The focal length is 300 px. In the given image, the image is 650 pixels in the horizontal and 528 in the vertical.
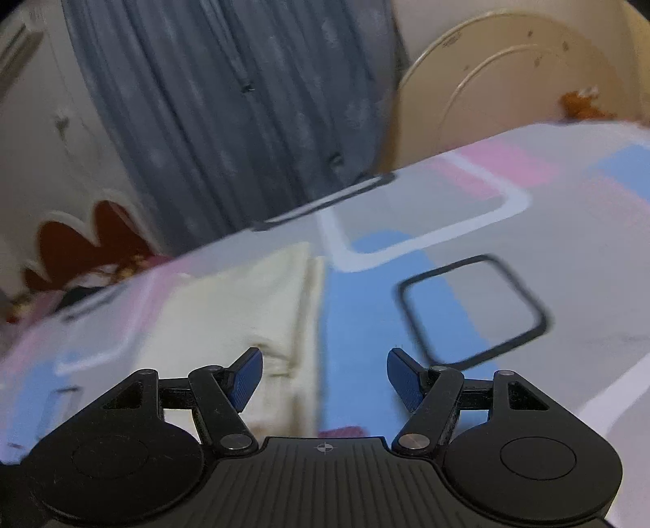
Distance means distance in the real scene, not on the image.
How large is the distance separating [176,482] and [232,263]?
1.334 feet

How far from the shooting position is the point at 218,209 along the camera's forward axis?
127.0 centimetres

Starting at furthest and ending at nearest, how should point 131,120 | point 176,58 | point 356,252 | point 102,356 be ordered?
point 131,120
point 176,58
point 102,356
point 356,252

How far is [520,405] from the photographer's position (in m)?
0.067

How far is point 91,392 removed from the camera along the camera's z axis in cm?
31.7

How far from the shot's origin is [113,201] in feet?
4.153

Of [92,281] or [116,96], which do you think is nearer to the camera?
[116,96]

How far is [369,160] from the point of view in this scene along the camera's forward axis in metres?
1.075

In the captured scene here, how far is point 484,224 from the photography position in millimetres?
279

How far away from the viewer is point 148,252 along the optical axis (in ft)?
4.674

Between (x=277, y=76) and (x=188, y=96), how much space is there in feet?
1.247

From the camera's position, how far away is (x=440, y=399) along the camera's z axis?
0.073 m

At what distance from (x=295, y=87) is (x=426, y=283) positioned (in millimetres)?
1031

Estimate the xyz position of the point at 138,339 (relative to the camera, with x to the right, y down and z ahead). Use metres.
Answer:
(-0.246, 0.080, 0.367)

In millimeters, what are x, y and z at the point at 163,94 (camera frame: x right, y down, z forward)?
(-627, -777, 961)

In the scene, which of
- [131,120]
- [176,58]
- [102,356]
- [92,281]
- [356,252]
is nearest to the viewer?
[356,252]

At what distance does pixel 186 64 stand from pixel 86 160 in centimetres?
77.6

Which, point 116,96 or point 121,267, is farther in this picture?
point 121,267

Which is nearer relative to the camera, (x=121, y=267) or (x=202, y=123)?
(x=202, y=123)

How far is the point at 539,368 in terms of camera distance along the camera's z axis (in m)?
0.157

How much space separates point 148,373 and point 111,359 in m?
0.375

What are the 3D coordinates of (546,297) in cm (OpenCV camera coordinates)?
(18.5, 1.2, 19.0)

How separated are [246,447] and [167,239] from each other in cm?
152.3
